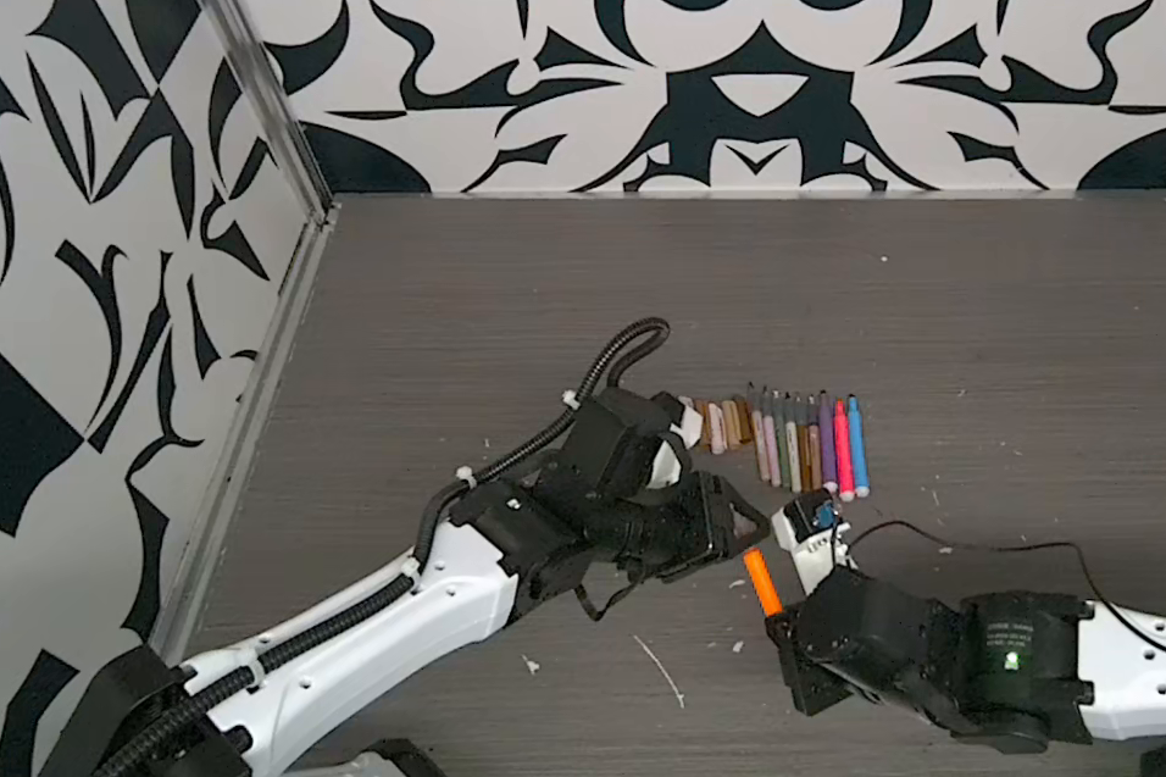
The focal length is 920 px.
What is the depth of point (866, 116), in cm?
117.8
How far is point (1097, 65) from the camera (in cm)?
112.9
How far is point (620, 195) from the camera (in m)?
1.27
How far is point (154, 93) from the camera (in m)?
0.94
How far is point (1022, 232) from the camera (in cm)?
126.0
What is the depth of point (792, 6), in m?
1.06
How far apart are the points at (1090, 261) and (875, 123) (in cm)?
33.5
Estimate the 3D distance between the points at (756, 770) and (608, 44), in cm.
78.8
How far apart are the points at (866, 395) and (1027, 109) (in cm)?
44.0
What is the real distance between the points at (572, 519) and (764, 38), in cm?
67.1
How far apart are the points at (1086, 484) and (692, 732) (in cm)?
47.6
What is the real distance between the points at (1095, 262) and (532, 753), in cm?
88.3
